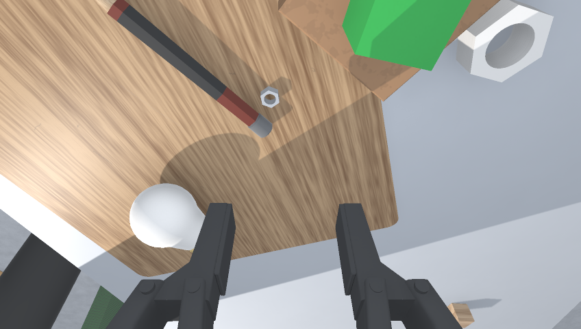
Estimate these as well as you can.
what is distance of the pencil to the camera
14.8cm

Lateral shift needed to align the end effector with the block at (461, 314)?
right by 20.5cm

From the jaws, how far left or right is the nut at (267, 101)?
left by 1.0cm

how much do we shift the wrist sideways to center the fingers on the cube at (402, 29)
right by 3.7cm

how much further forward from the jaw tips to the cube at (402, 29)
1.1cm

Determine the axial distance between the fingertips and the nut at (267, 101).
6.5cm

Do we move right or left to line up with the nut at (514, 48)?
right

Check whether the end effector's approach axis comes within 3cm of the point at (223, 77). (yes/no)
no

